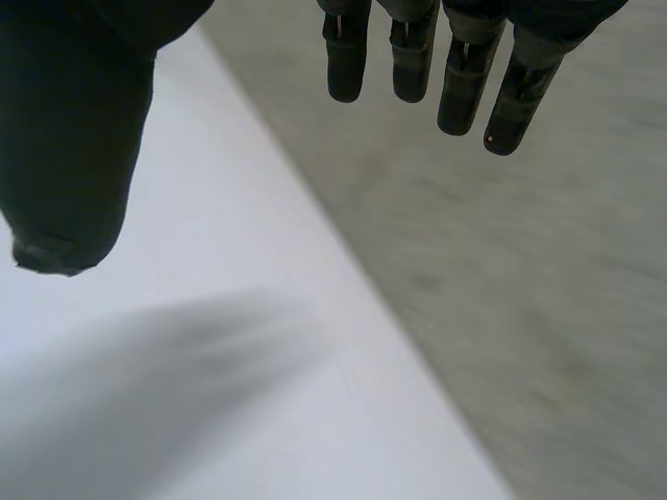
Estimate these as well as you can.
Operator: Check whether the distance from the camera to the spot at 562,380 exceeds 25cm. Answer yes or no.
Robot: yes
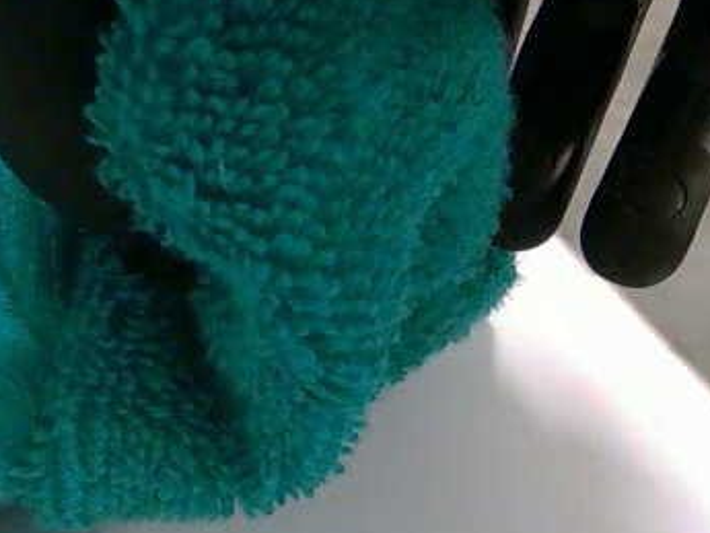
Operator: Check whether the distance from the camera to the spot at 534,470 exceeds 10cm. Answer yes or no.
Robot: yes
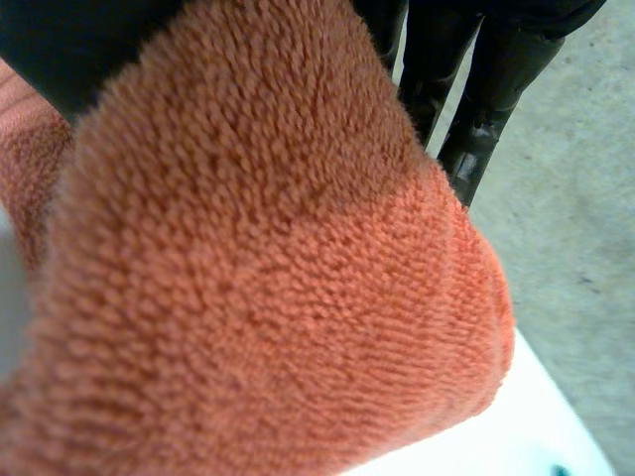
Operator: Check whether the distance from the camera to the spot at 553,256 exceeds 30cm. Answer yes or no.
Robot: yes
